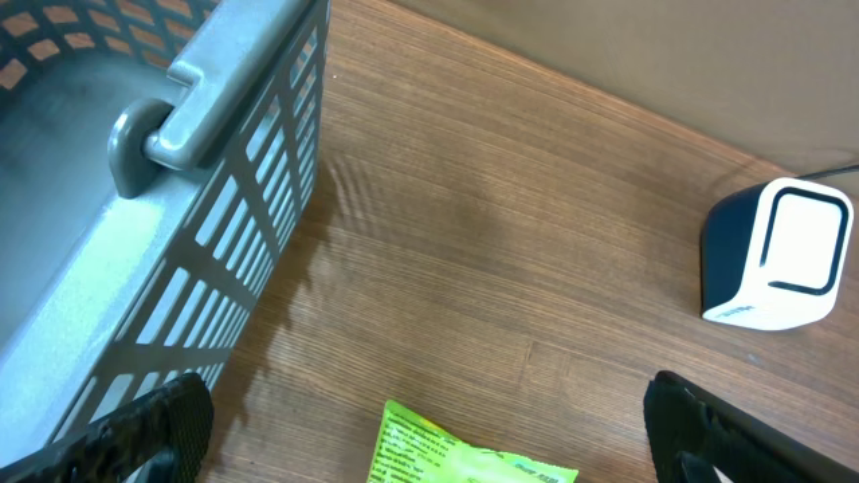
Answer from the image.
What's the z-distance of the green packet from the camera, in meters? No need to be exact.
0.31
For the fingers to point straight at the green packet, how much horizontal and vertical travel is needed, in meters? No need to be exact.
left: 0.01; down: 0.20
